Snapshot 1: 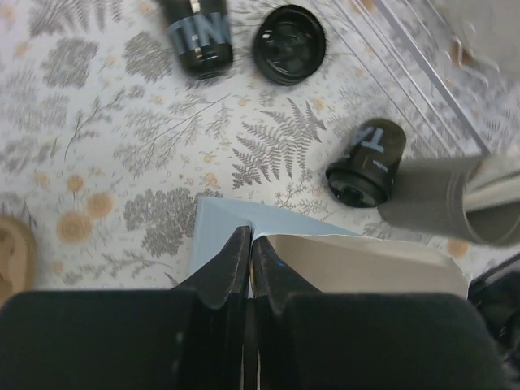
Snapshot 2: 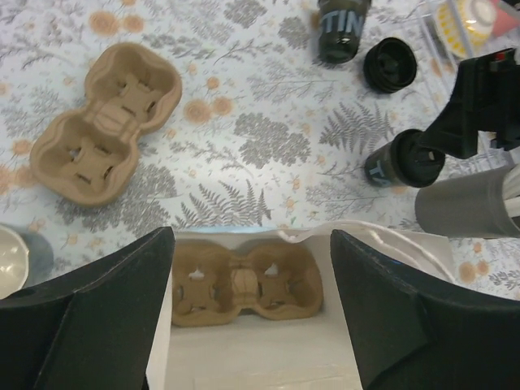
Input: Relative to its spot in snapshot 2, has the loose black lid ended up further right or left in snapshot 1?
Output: left
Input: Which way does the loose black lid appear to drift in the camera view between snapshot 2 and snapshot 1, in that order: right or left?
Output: left
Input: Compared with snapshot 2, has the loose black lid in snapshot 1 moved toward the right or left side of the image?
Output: left
